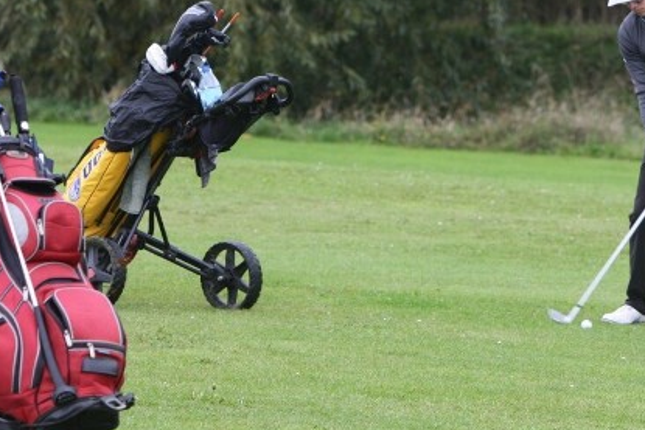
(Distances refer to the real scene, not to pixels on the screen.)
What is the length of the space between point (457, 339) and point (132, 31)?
44.5 meters

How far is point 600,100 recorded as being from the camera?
6984 centimetres

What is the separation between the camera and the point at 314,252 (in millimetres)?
30683

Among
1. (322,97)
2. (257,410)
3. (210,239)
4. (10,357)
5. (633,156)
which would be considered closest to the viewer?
(10,357)

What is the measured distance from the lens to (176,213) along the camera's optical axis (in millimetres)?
34850

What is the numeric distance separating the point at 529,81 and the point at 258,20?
40.9ft

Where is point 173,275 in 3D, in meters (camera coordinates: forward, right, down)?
(27.75, -0.98, 0.40)

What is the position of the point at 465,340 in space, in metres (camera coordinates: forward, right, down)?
(22.29, 0.75, 0.66)

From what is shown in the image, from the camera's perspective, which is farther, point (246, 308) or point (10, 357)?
point (246, 308)

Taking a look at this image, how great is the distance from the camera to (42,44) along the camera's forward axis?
215 ft

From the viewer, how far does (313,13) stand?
219 ft

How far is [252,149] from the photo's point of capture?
165ft

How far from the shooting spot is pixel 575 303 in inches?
1049

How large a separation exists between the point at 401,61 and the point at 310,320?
49.0 meters

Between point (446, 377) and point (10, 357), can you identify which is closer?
point (10, 357)

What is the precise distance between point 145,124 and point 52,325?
29.9ft

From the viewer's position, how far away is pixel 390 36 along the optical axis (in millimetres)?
71483

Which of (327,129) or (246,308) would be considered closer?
(246,308)

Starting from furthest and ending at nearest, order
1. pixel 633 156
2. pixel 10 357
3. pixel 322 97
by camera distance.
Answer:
pixel 322 97 > pixel 633 156 > pixel 10 357

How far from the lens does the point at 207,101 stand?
2286cm

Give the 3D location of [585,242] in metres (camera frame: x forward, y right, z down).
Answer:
(33.62, 2.09, 0.22)

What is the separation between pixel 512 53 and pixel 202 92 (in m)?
52.7

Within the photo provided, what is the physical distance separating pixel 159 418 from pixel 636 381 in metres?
3.87
